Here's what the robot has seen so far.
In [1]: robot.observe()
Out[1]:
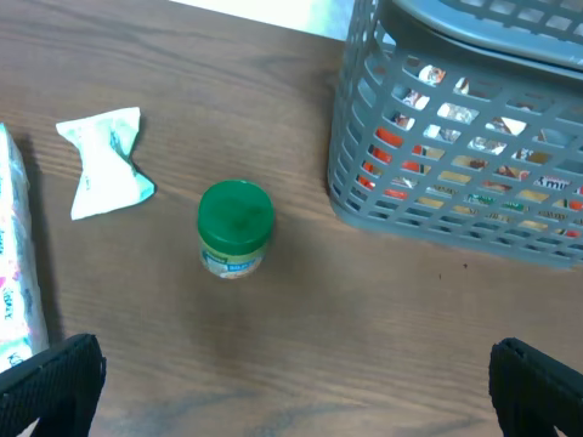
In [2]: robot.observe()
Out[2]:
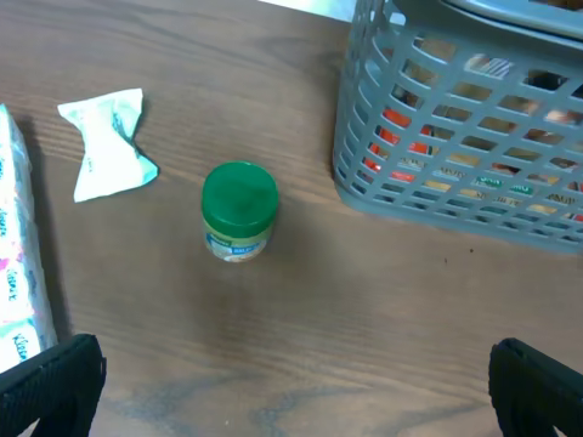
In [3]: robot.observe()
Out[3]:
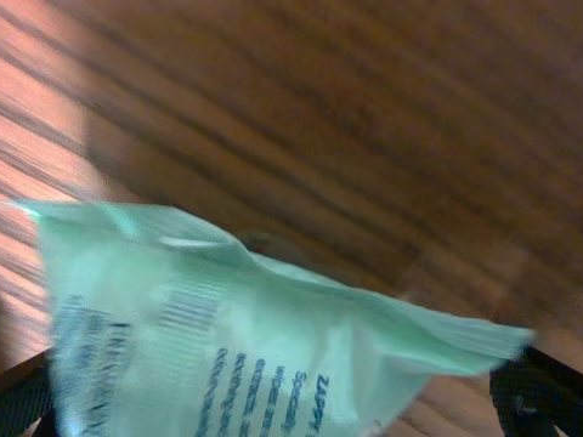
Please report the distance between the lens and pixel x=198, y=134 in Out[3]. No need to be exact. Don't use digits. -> Eight centimetres.
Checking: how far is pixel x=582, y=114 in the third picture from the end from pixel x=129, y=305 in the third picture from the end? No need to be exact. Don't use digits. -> Thirty-nine centimetres.
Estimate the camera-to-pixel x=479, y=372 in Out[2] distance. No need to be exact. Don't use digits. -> Thirty-eight centimetres.
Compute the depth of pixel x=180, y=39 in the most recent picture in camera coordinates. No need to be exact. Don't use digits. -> Eight centimetres.
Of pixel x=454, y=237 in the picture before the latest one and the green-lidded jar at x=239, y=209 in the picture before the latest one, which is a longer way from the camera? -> Pixel x=454, y=237 in the picture before the latest one.
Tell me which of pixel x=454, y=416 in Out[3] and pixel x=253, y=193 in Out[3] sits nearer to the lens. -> Pixel x=253, y=193 in Out[3].
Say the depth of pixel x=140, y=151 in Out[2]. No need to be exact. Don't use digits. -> Forty-four centimetres.
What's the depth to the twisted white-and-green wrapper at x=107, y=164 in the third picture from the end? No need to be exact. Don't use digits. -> Thirty-nine centimetres.
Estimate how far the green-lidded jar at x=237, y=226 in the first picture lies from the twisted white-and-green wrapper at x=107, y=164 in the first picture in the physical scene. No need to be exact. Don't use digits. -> Fifteen centimetres.
